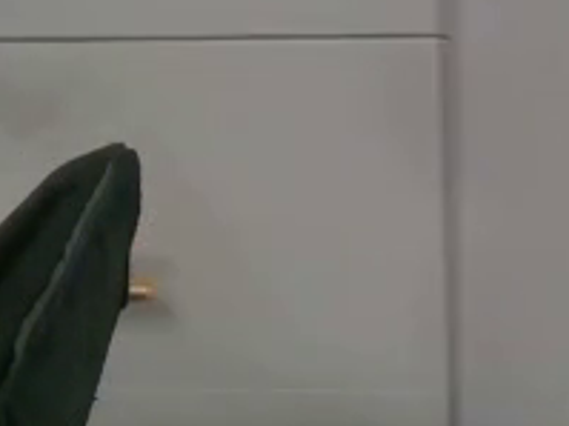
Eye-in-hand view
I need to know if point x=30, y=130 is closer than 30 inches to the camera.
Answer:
Yes
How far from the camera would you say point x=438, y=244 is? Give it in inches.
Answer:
Looks like 16.4 inches.
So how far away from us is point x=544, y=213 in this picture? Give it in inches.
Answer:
It's about 15.5 inches away.
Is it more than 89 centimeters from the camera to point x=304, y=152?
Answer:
No
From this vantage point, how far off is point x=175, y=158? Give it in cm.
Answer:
39.8 centimeters.
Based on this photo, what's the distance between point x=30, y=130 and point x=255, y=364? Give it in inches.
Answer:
Straight line: 7.1 inches.
